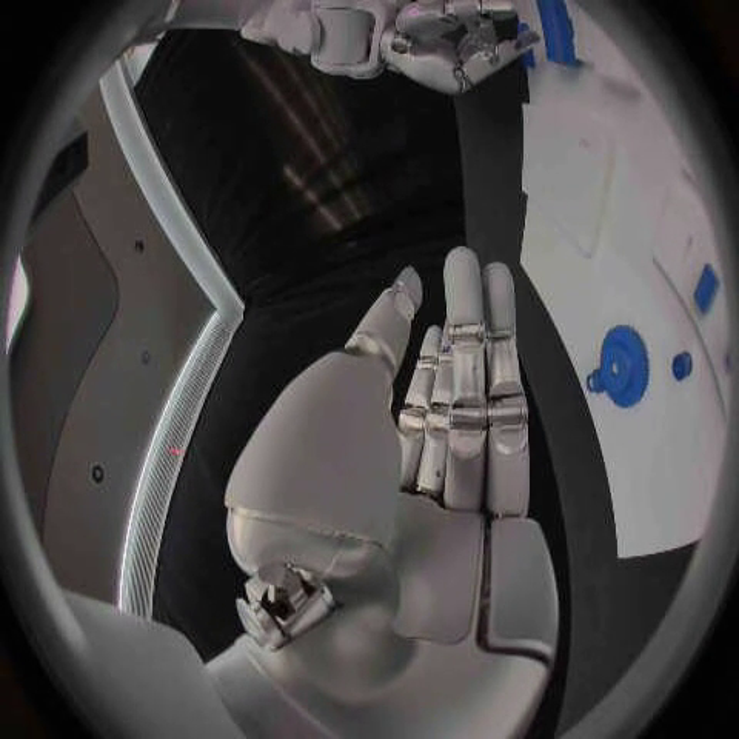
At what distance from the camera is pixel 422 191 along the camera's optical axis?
95.4 cm

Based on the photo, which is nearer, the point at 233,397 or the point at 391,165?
the point at 391,165

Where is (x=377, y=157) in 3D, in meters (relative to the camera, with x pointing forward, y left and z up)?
(0.867, -0.025, 0.866)

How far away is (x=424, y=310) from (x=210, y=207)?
5.421 ft

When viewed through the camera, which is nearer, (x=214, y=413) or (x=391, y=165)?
(x=391, y=165)

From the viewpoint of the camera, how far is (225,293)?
61.08 inches

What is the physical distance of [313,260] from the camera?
4.533 ft

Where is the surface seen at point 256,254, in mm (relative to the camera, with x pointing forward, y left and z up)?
(1396, 905, 717)

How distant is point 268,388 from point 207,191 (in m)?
1.272

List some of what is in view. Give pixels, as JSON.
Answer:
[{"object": "board", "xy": [578, 288]}]

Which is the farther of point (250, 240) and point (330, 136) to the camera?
point (250, 240)

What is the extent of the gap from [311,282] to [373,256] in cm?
49.3

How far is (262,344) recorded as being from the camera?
1.368 metres

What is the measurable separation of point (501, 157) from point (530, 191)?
0.106 metres

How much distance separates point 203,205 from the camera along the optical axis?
110.5 cm

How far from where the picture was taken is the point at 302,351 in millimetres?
1162

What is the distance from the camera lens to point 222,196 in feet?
3.485

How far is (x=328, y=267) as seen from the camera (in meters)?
1.404
